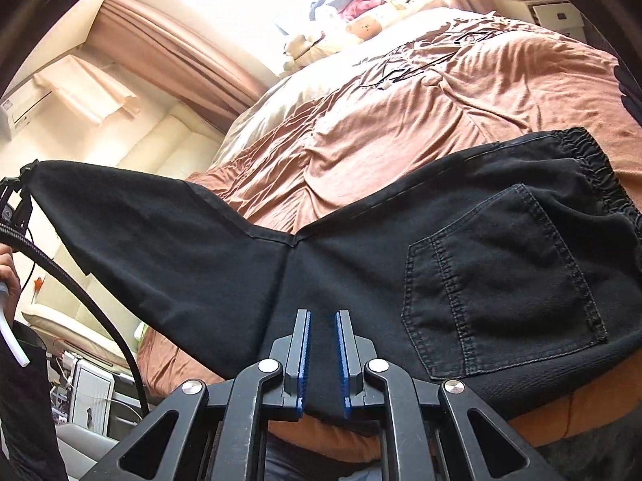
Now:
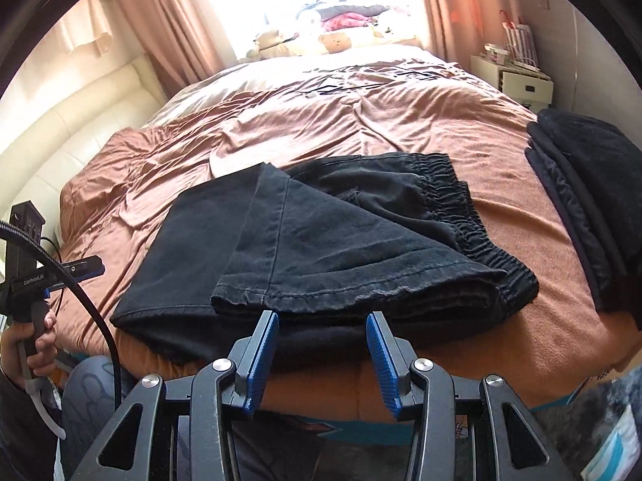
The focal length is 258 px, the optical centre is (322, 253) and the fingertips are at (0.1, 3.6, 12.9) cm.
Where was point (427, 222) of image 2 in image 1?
[611, 218]
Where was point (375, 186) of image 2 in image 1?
[542, 179]
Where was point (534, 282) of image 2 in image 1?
out of view
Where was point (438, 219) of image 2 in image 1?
[609, 209]
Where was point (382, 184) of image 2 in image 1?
[549, 176]
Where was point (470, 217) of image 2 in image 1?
[626, 198]
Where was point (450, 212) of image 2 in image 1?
[614, 197]
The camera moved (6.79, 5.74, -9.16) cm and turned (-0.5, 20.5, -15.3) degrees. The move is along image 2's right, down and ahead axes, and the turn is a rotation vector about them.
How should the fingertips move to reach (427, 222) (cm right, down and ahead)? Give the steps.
Same point in image 1: (611, 218)
Lens distortion: too large to triangulate
Estimated depth ≈ 24.4 cm
Right of the camera ≈ 10.6 cm
Down from the camera ≈ -3.1 cm
From the fingertips = (right, down, depth) - fingertips = (10.6, -3.1, 24.4) - (0.1, 3.6, 12.9) = (10.5, -6.7, 11.5) cm
Between the fingers? no
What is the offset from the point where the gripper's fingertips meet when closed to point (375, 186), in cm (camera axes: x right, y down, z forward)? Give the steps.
Same point in image 1: (542, 179)
Lens distortion: too large to triangulate
Estimated depth ≈ 30.1 cm
Right of the camera ≈ 6.4 cm
Down from the camera ≈ -8.2 cm
From the fingertips = (right, down, depth) - fingertips = (6.4, -8.2, 30.1) - (0.1, 3.6, 12.9) = (6.3, -11.8, 17.2) cm
Between the fingers? no
